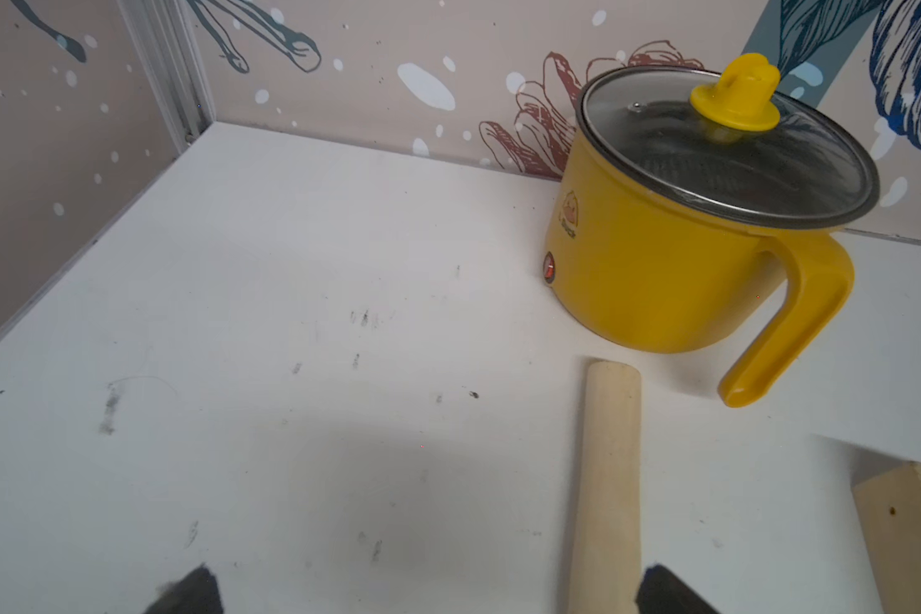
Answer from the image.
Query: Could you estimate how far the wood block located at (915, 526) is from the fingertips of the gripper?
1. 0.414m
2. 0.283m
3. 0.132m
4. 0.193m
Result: 2
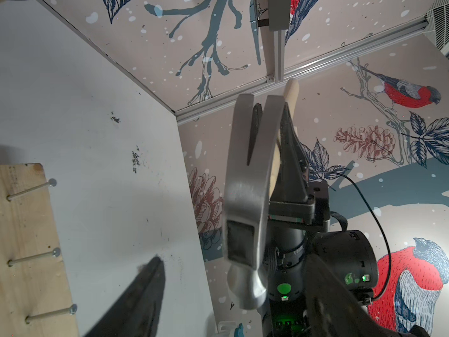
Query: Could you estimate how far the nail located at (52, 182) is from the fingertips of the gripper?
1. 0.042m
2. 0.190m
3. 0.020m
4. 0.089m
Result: 2
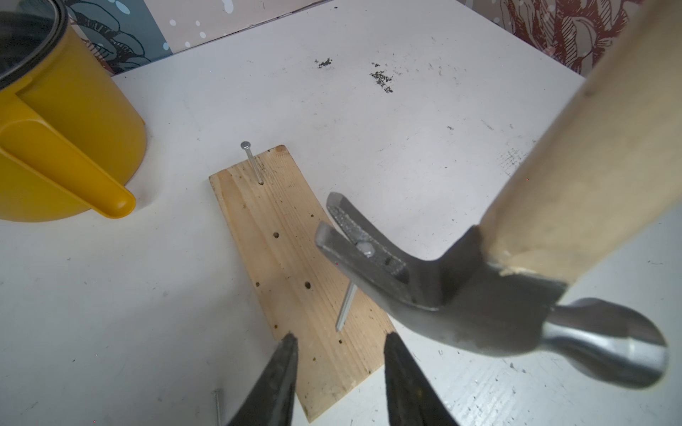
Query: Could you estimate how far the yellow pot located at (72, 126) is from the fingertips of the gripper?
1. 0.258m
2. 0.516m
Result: 1
